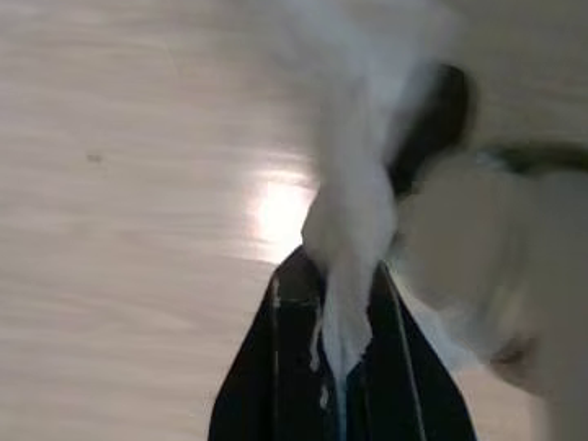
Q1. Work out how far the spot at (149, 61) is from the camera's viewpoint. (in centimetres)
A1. Approx. 55.9 centimetres

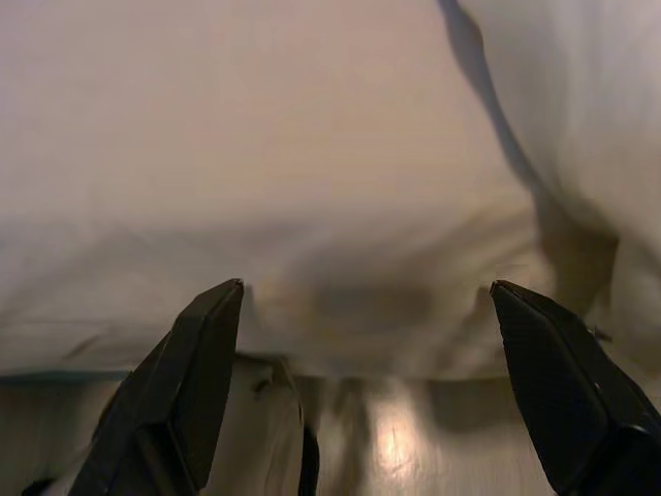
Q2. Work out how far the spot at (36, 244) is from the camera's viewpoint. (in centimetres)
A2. Approx. 12.8 centimetres

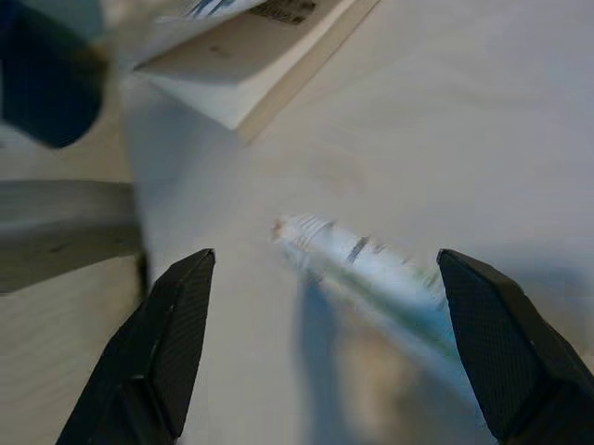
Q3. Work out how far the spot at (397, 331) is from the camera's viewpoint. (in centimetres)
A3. Approx. 12.0 centimetres

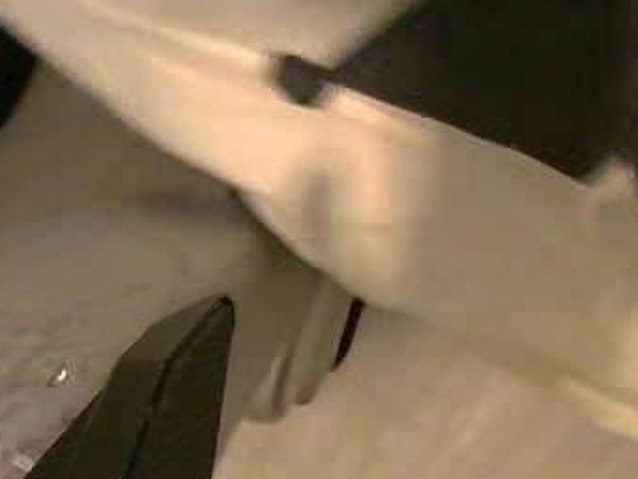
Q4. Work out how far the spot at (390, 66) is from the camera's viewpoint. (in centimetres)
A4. Approx. 14.8 centimetres

